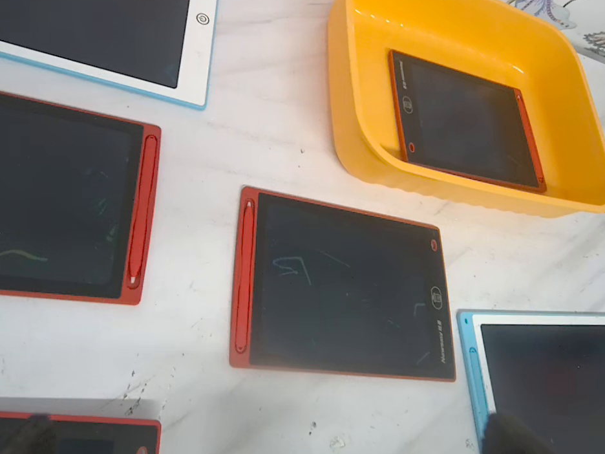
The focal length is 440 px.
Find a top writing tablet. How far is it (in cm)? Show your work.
Position in the image: (340, 274)
Opposite edges: (341, 372), (352, 210)
Apparent span = √((352 - 341)² + (372 - 210)²) = 162 px
Actual span ≈ 14.0 cm
Distance from the camera = focal length × actual span / apparent span = 440 × 14.0 / 162 = 38.0 cm
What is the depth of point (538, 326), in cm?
47.0
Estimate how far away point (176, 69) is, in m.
0.405
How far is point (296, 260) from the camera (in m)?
0.386
